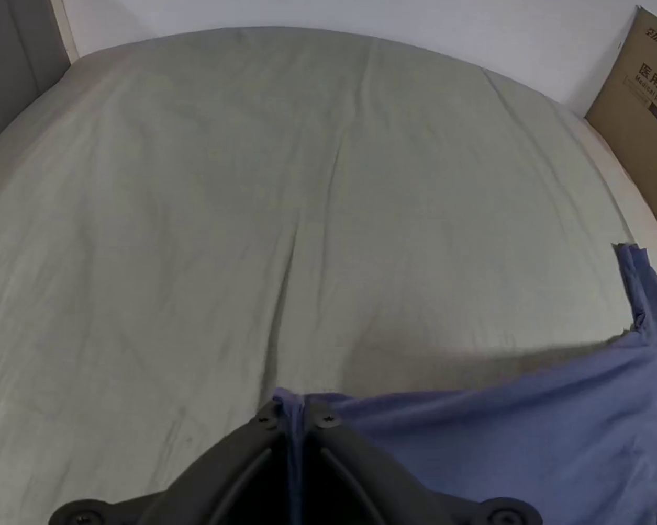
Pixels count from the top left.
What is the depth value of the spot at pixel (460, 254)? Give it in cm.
About 22.4 centimetres
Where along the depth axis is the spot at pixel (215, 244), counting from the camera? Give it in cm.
About 19.6 centimetres
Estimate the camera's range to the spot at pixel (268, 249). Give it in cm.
About 20.0 centimetres
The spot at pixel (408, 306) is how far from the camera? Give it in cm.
About 19.2 centimetres
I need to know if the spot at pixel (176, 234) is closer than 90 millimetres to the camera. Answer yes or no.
No
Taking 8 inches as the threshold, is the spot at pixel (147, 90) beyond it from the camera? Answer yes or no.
Yes
